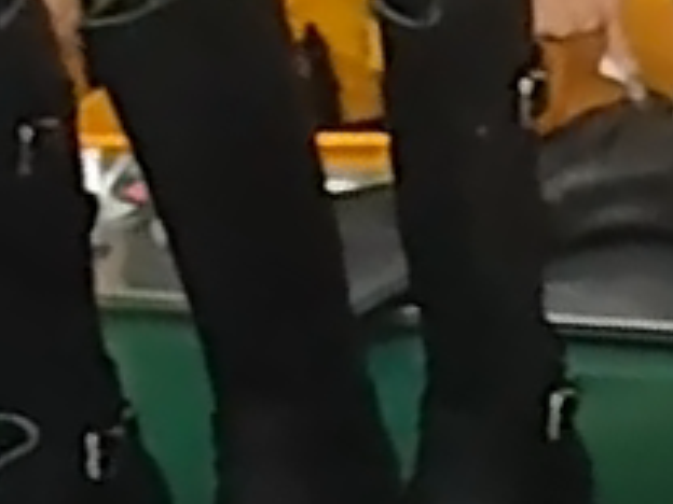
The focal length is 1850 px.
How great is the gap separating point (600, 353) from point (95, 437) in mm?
359

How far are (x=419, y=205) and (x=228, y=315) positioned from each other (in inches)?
4.69

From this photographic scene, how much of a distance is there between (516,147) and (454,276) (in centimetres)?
6.5

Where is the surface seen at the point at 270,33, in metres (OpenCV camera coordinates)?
(-0.030, -0.101, 0.871)

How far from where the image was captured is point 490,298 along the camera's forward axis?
2.819 feet

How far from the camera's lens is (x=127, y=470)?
95.9 centimetres

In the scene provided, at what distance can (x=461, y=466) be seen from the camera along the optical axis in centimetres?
87.1

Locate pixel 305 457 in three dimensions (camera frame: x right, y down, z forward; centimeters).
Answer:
(-1.5, 9.8, 88.4)

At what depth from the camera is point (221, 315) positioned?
88.7cm

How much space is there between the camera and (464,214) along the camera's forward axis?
2.736ft

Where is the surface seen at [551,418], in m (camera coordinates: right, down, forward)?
(0.103, 0.080, 0.880)

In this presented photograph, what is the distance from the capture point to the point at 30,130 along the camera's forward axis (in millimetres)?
864

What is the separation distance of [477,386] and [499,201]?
0.299ft

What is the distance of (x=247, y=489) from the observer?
0.886 meters

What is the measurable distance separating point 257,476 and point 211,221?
0.403ft

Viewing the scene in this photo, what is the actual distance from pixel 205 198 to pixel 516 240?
0.478ft

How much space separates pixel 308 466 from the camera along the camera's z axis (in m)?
0.883

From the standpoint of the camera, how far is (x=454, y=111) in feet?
2.632
